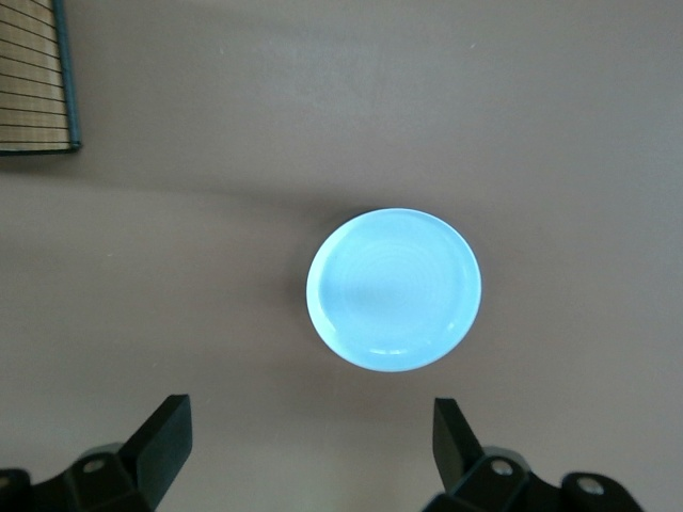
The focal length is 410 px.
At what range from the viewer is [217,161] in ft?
1.38

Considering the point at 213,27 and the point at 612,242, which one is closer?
the point at 213,27

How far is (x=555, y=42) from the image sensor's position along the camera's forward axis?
38.4 cm

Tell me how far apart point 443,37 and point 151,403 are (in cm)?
52.0

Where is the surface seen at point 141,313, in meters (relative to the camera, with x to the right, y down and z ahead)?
(-0.231, 0.063, 0.467)

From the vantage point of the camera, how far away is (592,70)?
15.37 inches

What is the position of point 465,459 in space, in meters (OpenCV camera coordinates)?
(0.034, 0.056, 0.114)

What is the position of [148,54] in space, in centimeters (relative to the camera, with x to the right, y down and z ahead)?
(-18.7, -19.4, 39.1)

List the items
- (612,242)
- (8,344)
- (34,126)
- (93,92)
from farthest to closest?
(8,344), (612,242), (93,92), (34,126)

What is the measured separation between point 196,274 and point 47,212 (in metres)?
0.17

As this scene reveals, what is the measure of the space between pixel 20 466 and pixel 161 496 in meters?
0.58

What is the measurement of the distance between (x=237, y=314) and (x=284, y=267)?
7.9cm

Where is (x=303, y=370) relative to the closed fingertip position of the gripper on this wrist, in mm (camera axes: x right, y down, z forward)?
(-37, 74, 323)

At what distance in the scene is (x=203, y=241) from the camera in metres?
0.44

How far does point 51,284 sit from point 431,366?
0.44 meters

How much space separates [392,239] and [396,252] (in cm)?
1.5

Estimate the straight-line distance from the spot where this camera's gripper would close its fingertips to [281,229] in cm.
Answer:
29.5

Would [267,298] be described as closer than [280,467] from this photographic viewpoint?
Yes

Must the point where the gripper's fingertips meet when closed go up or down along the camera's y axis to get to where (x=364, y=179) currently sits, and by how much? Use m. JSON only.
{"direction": "up", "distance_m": 0.140}

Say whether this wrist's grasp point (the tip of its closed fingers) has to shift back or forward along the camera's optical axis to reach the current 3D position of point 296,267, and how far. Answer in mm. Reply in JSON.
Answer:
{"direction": "forward", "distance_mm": 287}

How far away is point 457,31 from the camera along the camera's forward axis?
0.38 m

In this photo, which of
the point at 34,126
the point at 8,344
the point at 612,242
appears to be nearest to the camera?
the point at 34,126

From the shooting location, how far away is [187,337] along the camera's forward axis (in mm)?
476

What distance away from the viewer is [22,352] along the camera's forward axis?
0.48 metres

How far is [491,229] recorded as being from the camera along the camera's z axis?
1.433 feet

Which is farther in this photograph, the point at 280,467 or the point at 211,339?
the point at 280,467

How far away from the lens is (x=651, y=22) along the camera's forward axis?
0.38m
